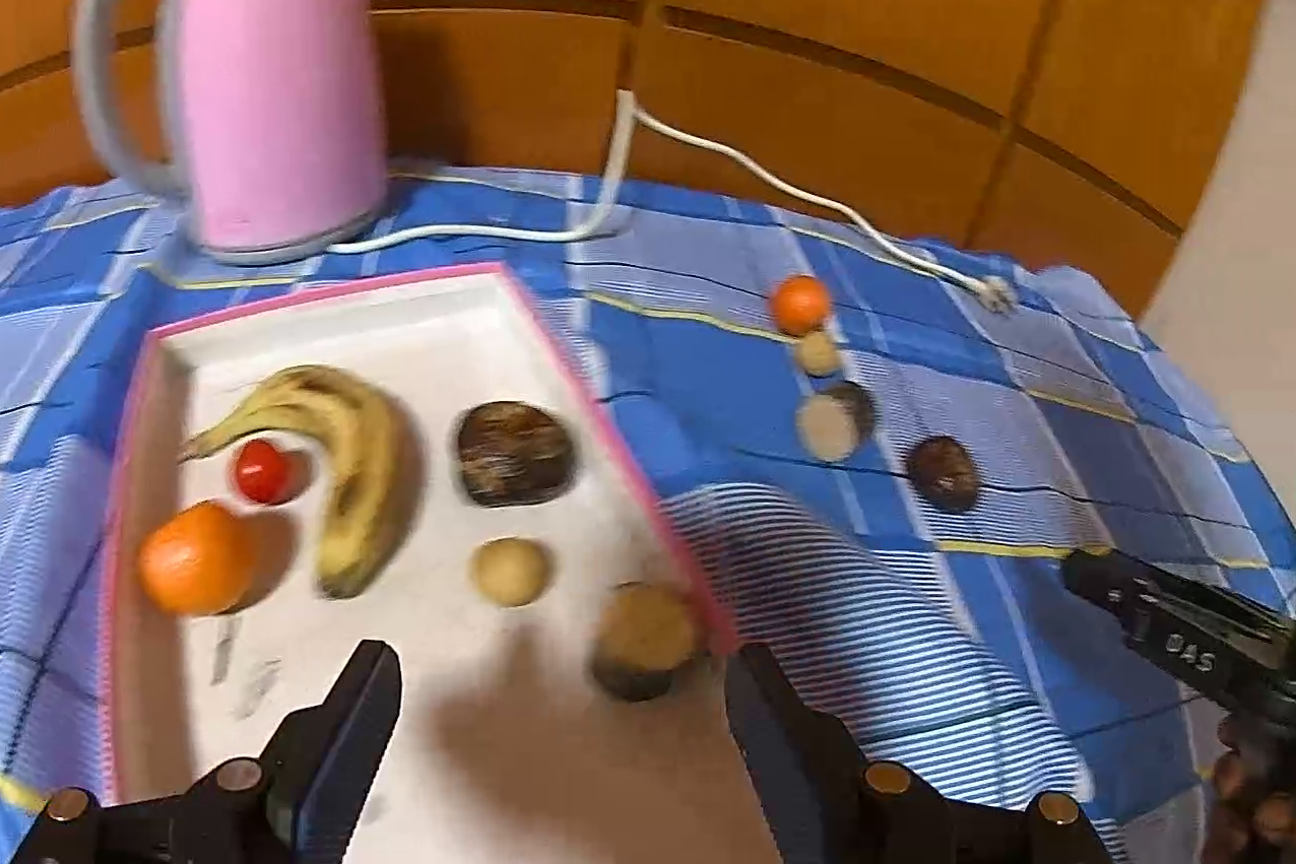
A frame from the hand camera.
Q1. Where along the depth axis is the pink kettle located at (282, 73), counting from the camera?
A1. 271mm from the camera.

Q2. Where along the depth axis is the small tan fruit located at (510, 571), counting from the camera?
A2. 199mm from the camera.

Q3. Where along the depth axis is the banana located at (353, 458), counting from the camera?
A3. 216mm from the camera.

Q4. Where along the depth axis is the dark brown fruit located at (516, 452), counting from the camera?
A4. 229mm from the camera.

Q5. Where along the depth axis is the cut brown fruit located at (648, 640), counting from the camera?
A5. 181mm from the camera.

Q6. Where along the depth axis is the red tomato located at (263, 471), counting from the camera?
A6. 217mm from the camera.

